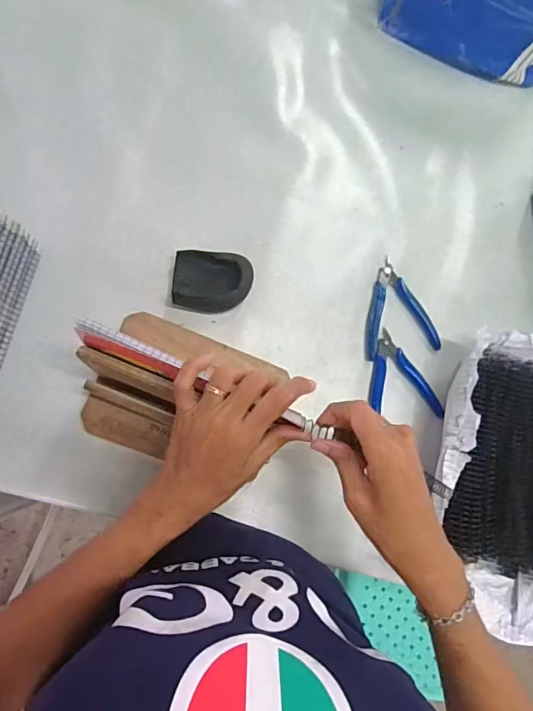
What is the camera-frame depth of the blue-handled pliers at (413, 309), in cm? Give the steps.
Edges: (385, 260), (438, 351)
True size parallel to the image plane ≈ 12.7 cm
Size in the image = √((438 − 385)² + (351 − 260)²) = 105 px
Focal length ≈ 470 px
Depth = focal length × true size / size in the image = 470 × 12.7 / 105 = 56.8 cm
